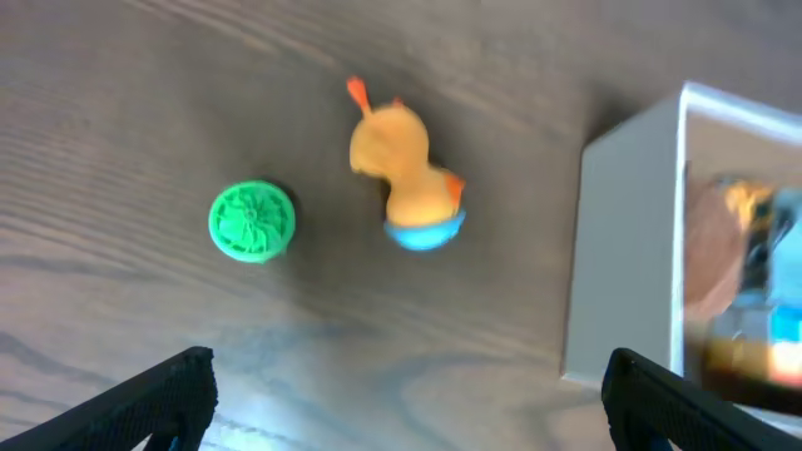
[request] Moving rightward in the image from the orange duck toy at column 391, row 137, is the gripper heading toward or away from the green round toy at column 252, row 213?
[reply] Away from.
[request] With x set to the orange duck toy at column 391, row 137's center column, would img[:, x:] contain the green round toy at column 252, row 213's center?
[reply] No.
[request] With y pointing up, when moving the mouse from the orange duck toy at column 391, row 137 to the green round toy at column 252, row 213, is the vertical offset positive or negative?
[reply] Negative.
